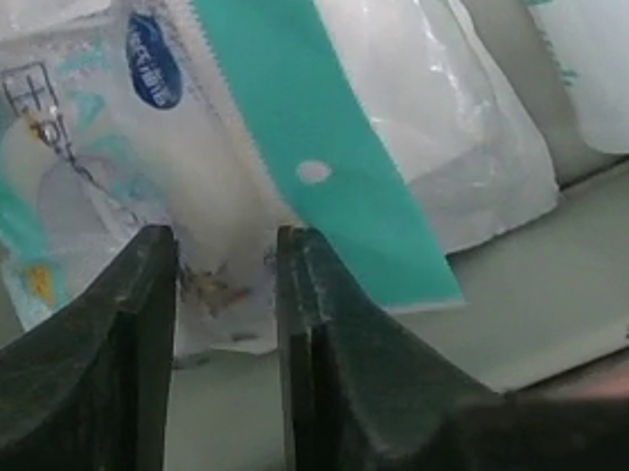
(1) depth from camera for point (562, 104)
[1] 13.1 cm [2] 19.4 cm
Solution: 2
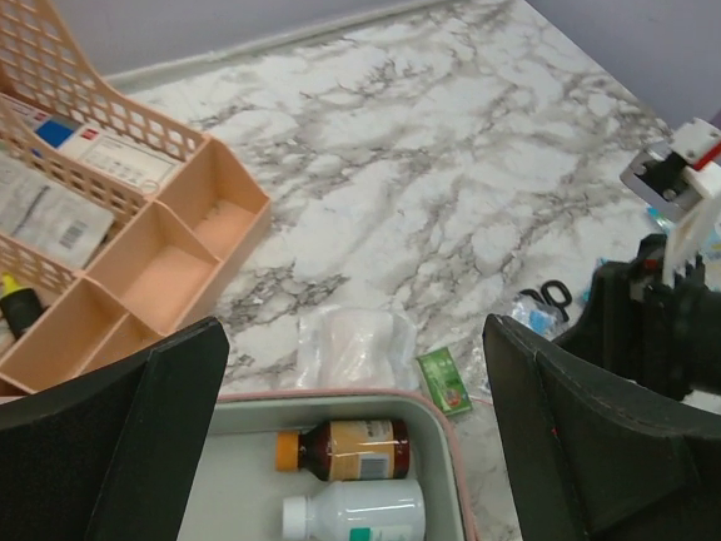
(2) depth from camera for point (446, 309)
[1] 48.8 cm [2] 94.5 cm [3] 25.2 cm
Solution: 1
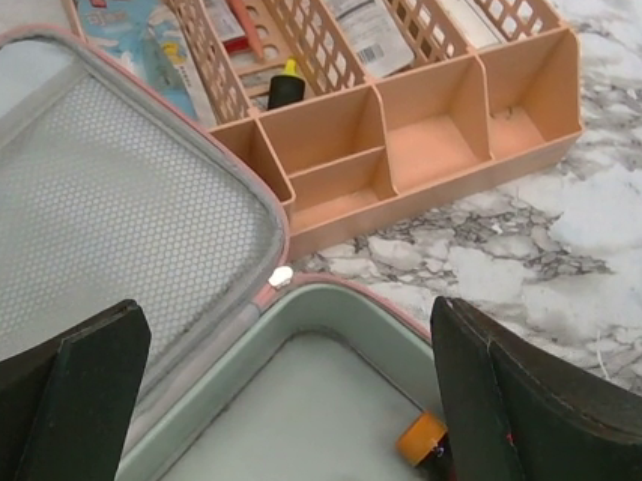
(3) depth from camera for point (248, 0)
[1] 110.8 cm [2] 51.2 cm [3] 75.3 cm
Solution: 2
